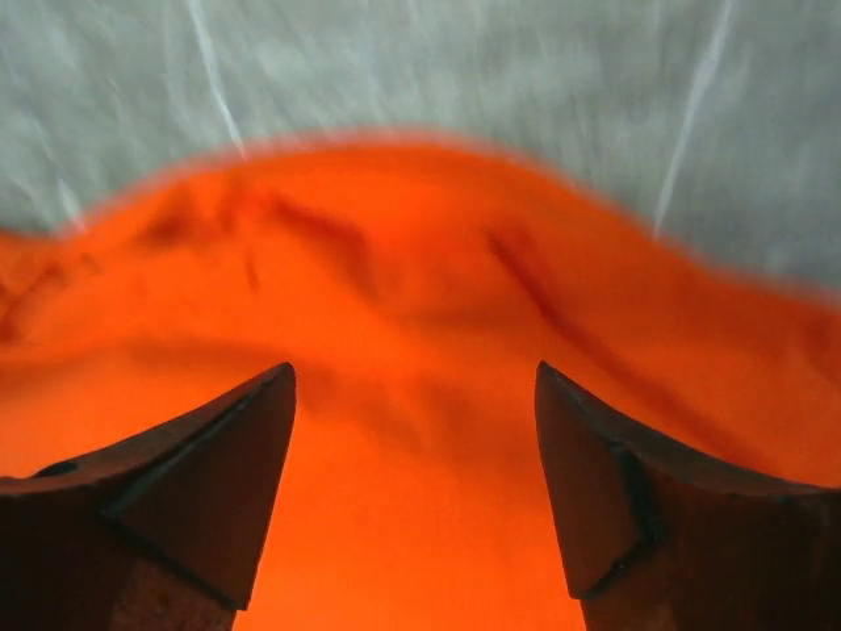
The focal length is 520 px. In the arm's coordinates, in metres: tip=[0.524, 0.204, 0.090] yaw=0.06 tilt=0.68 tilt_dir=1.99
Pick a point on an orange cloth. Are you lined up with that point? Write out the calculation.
Orange cloth: pixel (413, 270)
Spot straight below the gripper: (463, 321)
Gap right in the image ≈ -0.021 m
Gap up in the image ≈ 0.019 m
Image right, in the arm's axes = (cos(yaw), sin(yaw)) = (cos(0.06), sin(0.06)) = (0.998, 0.060)
Image up, in the arm's axes = (-sin(yaw), cos(yaw)) = (-0.060, 0.998)
Move = gap right × image right + gap up × image up = -0.021 × (0.998, 0.060) + 0.019 × (-0.060, 0.998) = (-0.022, 0.018) m
Goal = tip + move = (0.524, 0.204) + (-0.022, 0.018) = (0.502, 0.222) m
Distance to move = √((-0.022)² + 0.018²) = 0.028 m
Lined up (within 0.02 m)? 0.028 ≥ 0.02, so no
